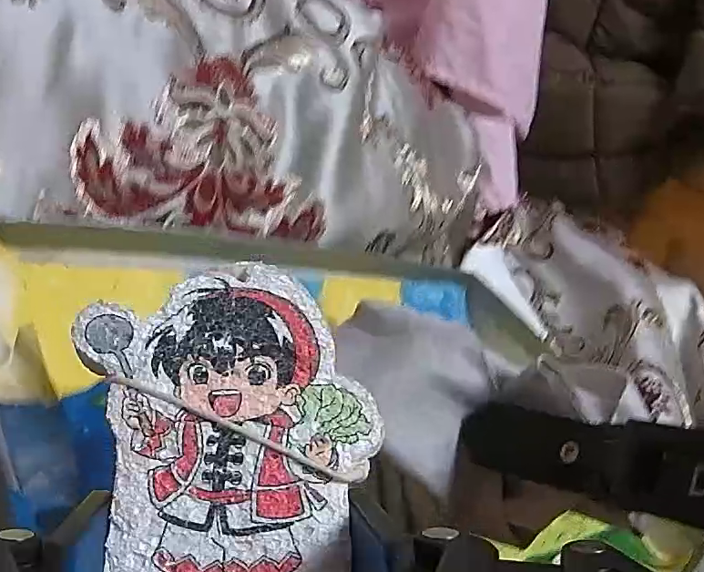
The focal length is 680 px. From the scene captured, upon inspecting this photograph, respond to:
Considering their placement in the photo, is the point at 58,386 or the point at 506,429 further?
the point at 58,386

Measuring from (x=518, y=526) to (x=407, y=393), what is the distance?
5.0cm

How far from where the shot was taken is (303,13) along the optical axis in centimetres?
43.3

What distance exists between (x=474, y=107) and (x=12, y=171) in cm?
46.3

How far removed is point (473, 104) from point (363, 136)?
0.783 ft

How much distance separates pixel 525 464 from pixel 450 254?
0.363 m

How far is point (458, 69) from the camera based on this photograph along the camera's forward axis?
619mm

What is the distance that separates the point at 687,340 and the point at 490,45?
31.8 centimetres

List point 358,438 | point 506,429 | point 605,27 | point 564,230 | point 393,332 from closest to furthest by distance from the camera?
point 358,438 → point 506,429 → point 393,332 → point 564,230 → point 605,27

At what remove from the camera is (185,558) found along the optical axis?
0.406ft

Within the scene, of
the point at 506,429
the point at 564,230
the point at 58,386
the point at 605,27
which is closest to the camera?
the point at 506,429

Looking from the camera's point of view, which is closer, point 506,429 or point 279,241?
point 506,429

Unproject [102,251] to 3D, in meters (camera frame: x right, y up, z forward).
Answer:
(-0.113, 0.017, 0.298)

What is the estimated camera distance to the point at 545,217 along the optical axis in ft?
2.131

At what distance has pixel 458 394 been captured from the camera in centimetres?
19.2

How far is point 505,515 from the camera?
0.180m

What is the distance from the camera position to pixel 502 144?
63.5cm

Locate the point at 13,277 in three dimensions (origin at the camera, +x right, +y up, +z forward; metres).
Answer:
(-0.134, 0.005, 0.249)

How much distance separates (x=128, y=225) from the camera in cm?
30.6

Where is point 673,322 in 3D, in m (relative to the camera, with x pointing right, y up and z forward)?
(0.281, -0.026, 0.546)

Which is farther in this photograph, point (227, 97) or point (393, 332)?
point (227, 97)

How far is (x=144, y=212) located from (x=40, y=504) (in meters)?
0.191

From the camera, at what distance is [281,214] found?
390 millimetres
